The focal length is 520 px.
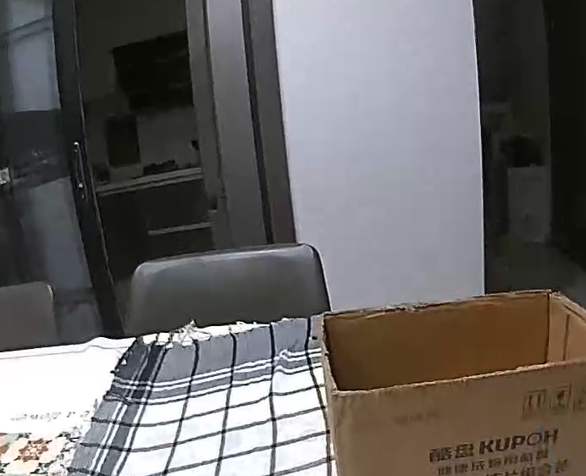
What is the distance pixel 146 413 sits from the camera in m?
0.627

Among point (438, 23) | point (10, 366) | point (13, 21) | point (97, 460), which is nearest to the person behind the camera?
point (97, 460)

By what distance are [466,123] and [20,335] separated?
1.326 m

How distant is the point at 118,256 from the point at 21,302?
111.70 inches

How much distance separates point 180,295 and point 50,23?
4.238ft

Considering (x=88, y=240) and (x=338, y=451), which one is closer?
(x=338, y=451)

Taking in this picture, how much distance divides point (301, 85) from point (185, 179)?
2.136 m

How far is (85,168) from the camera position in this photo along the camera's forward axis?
5.595 ft

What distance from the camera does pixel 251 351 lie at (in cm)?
77.2

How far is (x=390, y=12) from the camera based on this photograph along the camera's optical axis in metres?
1.445

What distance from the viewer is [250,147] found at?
166.6 centimetres

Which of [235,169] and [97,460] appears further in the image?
[235,169]

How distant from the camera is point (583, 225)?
2971 millimetres

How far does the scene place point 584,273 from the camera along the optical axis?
289.9 cm

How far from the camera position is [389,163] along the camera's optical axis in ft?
5.101

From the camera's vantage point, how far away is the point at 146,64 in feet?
11.803

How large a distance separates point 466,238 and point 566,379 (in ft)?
4.348

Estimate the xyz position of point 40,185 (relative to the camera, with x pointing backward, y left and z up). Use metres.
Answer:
(-1.740, 0.920, 0.221)

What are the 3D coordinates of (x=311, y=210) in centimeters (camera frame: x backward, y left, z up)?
(-160.7, -5.5, 8.5)

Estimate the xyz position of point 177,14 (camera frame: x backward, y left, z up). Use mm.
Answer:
(-3461, 858, 1624)

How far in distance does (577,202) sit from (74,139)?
2910 mm

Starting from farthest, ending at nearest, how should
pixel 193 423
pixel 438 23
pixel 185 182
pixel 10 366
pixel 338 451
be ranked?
1. pixel 185 182
2. pixel 438 23
3. pixel 10 366
4. pixel 193 423
5. pixel 338 451

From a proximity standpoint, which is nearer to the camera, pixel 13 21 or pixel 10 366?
pixel 10 366
